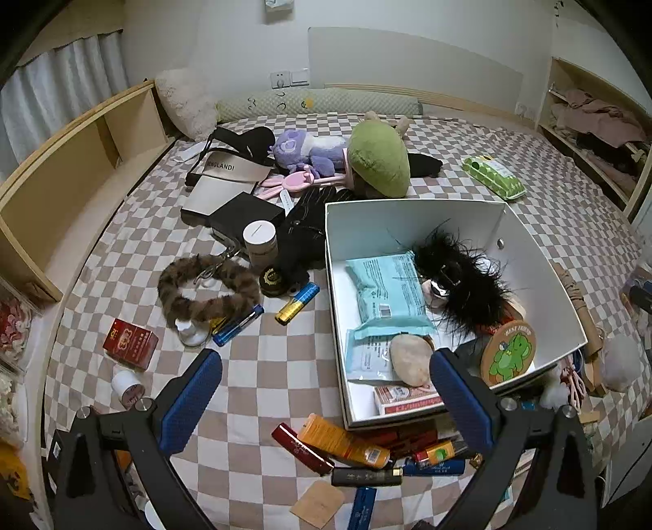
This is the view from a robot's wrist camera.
The depth at the spot at pixel <268, 93> is 84.4 cm.
The camera's distance to the spot at pixel <132, 419> comes out to 5.4 cm.
The camera's distance to the spot at pixel <266, 409> comes out to 27.6 cm.
Seen from the camera, the spot at pixel <402, 190> lies at a depth of 49.2 cm.
Comparing the spot at pixel <337, 219> with the spot at pixel <203, 202>, the object at greater depth is the spot at pixel <203, 202>.
